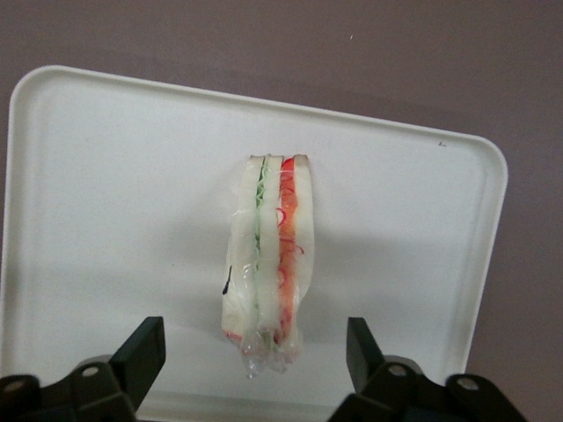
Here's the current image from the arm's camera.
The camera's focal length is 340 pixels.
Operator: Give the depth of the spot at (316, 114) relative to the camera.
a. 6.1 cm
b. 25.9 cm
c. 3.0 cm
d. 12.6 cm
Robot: b.
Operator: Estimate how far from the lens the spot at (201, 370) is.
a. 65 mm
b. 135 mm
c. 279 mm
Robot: c.
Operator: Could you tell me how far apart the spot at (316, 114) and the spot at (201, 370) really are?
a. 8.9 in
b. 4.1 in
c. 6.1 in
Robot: a.
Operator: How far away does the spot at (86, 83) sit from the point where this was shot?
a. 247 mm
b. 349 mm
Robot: a.
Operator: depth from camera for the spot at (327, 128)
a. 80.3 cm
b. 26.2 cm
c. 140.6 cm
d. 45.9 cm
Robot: b.
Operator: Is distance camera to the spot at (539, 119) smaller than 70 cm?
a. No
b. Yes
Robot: b.
